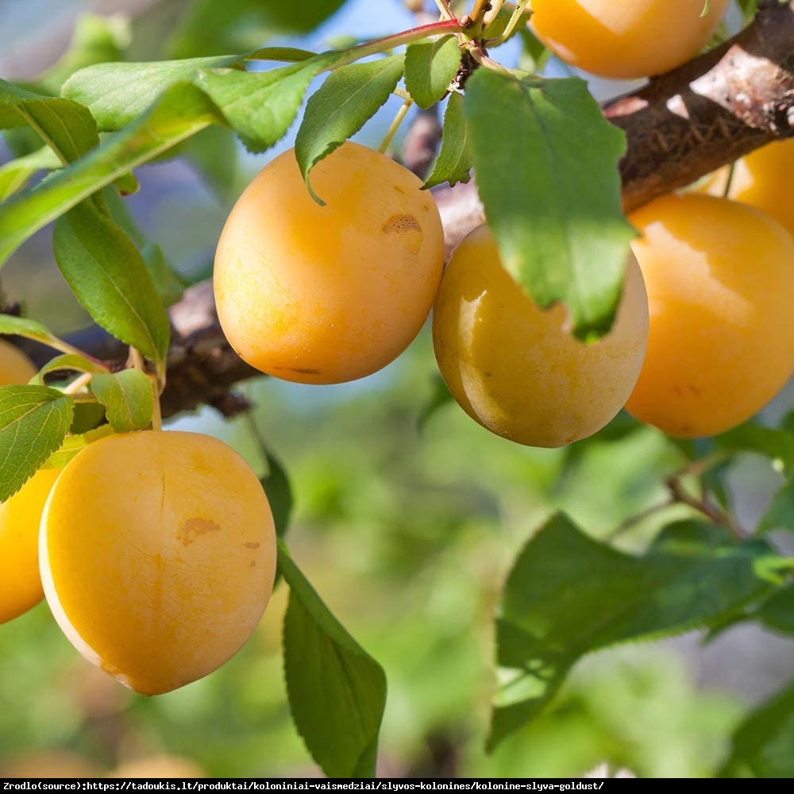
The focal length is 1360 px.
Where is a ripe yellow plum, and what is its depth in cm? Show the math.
Position in the image: (158, 556)
Edge pixels: (158, 433), (158, 692)
Apparent size = 692 − 433 = 259 px
Physical size ≈ 4.0 cm
Depth = focal length × physical size / apparent size = 1360 × 4.0 / 259 = 21.0 cm
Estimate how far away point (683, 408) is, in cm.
25.2
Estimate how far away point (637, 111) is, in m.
0.26
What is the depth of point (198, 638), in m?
0.21
